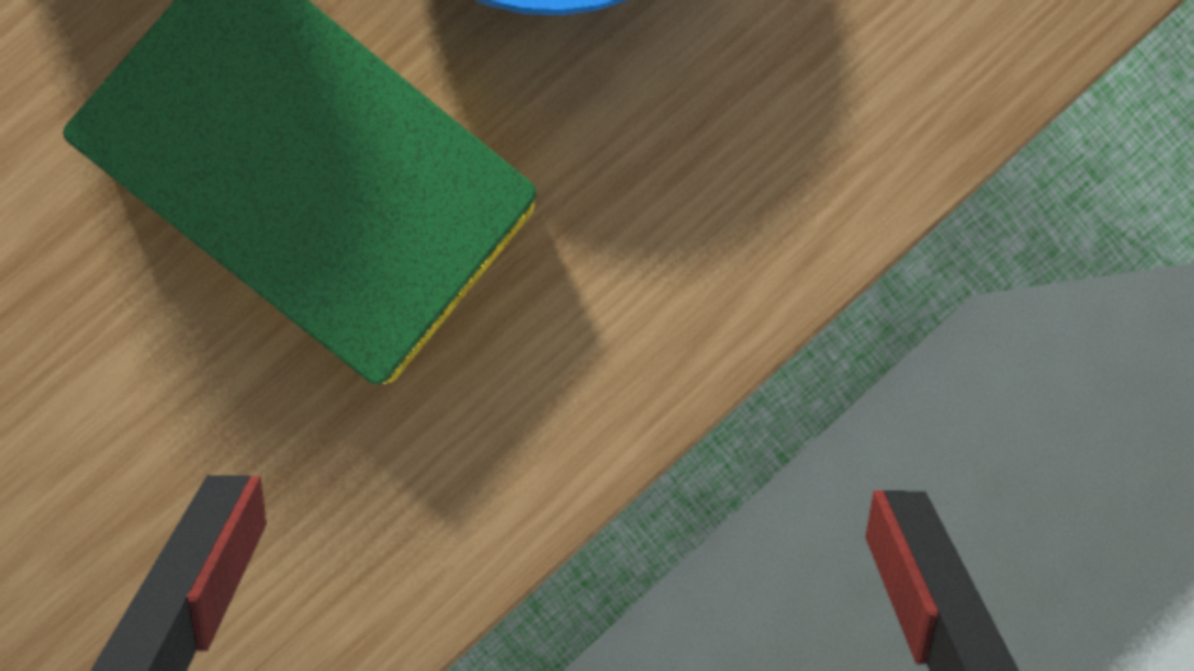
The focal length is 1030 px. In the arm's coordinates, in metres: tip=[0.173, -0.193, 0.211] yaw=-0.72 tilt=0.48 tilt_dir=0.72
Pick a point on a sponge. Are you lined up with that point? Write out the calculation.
Sponge: pixel (306, 172)
Where the gripper would land: (538, 438)
Error right in the picture ≈ -0.065 m
Error up in the picture ≈ 0.073 m
Picture right, in the arm's axes = (cos(yaw), sin(yaw)) = (cos(-0.72), sin(-0.72)) = (0.752, -0.659)
Picture up, in the arm's axes = (-sin(yaw), cos(yaw)) = (0.659, 0.752)
Move = error right × picture right + error up × picture up = -0.065 × (0.752, -0.659) + 0.073 × (0.659, 0.752) = (-0.001, 0.098) m
New position = tip + move = (0.173, -0.193) + (-0.001, 0.098) = (0.172, -0.095) m
Distance to move = √((-0.001)² + 0.098²) = 0.098 m
Lined up (within 0.02 m)? 0.098 ≥ 0.02, so no
